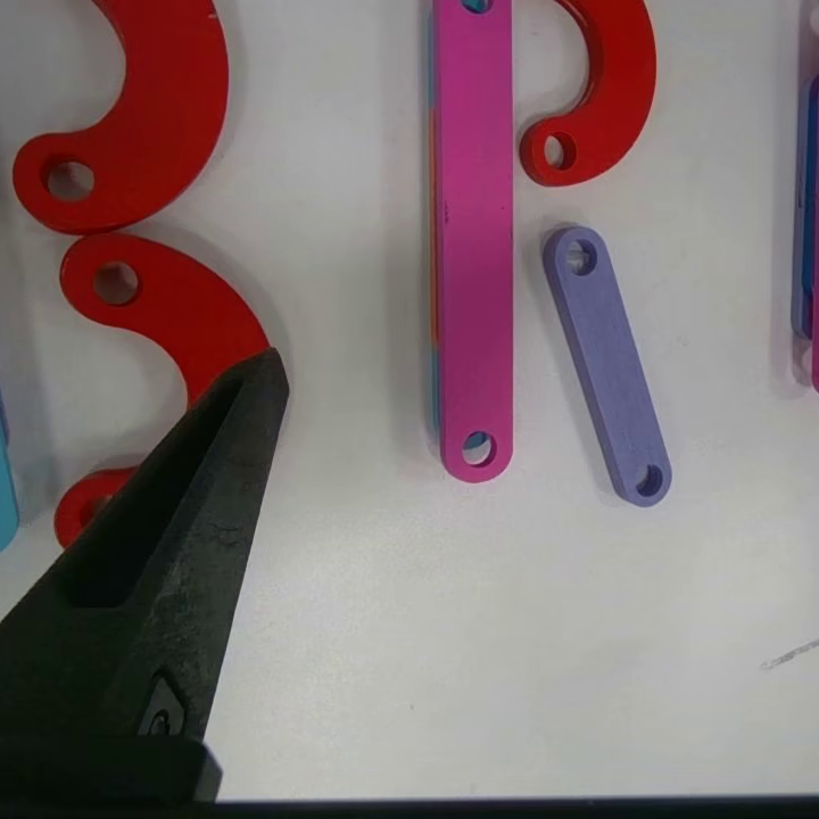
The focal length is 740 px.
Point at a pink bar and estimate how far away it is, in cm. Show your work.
Position in the image: (472, 98)
Endpoints: (436, 241), (511, 240)
Size in the image = sqrt((511 - 436)^2 + (241 - 240)^2) = 75 px
True size: about 2.0 cm
Depth = focal length * true size / size in the image = 740 * 2.0 / 75 = 19.7 cm
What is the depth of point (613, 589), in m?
0.233
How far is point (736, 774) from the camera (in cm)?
26.7
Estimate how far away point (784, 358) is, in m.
0.253
